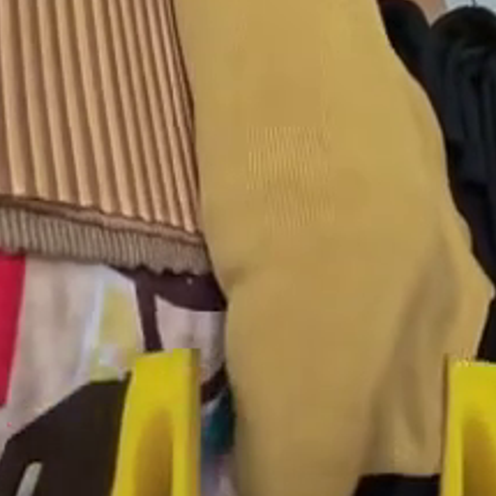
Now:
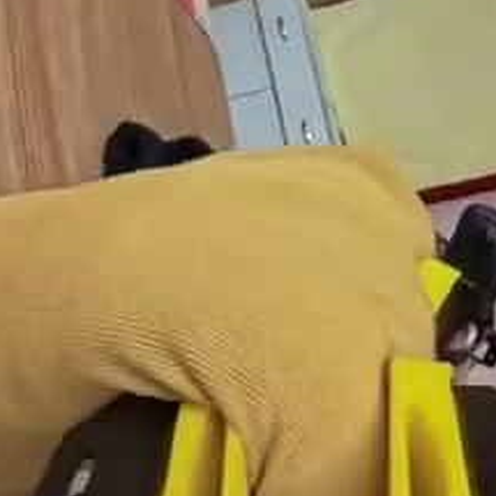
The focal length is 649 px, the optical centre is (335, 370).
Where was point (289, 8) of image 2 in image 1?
out of view
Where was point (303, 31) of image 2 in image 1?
out of view
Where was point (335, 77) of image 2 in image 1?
out of view
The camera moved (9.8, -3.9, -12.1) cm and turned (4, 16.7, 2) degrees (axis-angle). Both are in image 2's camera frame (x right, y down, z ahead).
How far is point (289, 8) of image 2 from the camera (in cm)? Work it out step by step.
Same point in image 1: out of view, so can't triangulate
Depth: about 265.2 cm
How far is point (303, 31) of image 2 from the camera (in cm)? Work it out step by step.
Same point in image 1: out of view, so can't triangulate
Depth: about 265.9 cm
